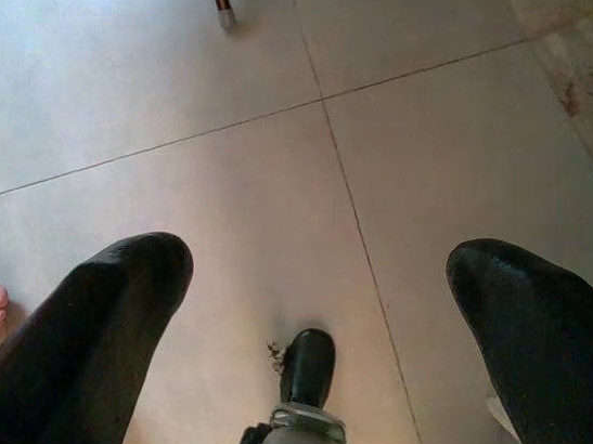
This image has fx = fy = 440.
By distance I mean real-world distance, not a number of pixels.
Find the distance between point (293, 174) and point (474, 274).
23.4 in
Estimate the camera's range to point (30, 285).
27.7 in
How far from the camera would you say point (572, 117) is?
26.6 in
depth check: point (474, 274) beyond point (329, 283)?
no
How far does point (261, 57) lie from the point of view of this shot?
27.2 in
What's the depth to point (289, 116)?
27.0 in
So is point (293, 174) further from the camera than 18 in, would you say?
yes
